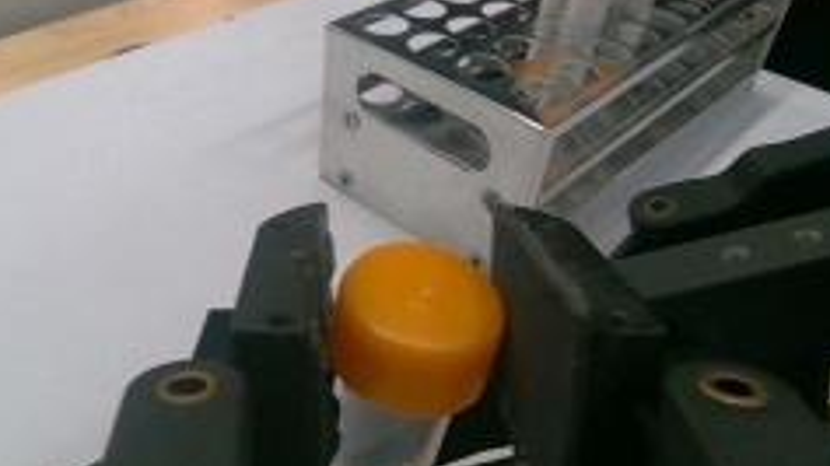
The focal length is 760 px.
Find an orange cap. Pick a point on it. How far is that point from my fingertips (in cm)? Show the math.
Where the fingertips would meet: at (399, 273), depth ~ 11.2 cm
Orange cap: at (418, 306), depth ~ 10.1 cm
Ahead = object depth - fingertip depth = 10.1 - 11.2 = -1.1 cm
Right of the fingertips ~ 0.2 cm
Down from the fingertips ~ 0.4 cm
Straight-line distance = sqrt(ahead**2 + right**2 + down**2) = sqrt((-1.1)**2 + 0.2**2 + 0.4**2) = 1.2 cm
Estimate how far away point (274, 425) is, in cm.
7.9
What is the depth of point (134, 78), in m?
0.403
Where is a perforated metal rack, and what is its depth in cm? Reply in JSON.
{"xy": [509, 117], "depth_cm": 25.4}
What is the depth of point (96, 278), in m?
0.290
